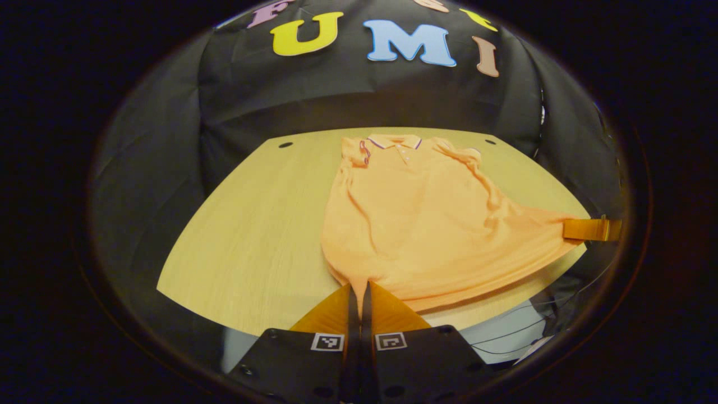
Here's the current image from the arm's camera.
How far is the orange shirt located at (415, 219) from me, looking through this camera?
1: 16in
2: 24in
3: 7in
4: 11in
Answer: 4
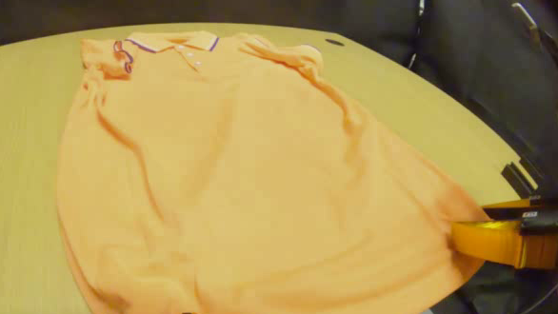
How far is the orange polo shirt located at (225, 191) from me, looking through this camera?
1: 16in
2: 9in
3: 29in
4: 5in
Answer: 2
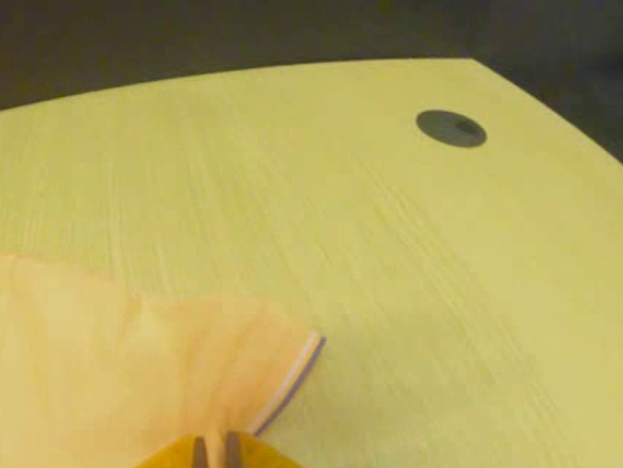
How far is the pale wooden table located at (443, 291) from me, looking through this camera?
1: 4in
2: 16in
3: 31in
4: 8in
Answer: 4
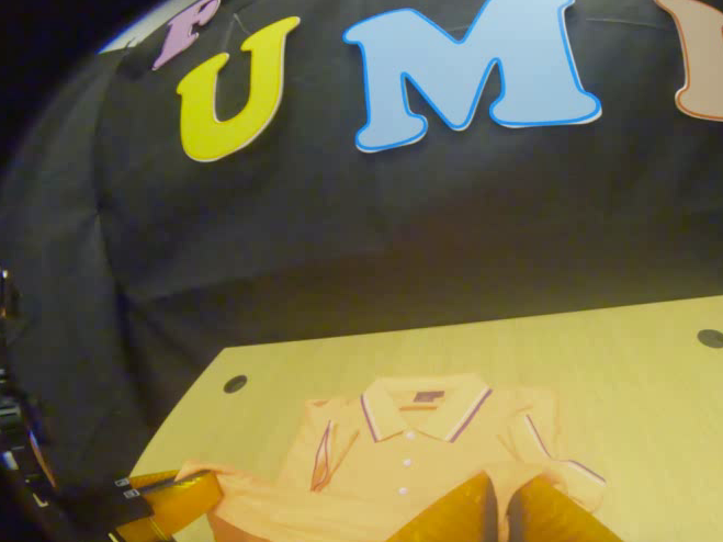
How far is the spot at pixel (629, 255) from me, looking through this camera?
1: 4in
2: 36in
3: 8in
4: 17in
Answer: 4
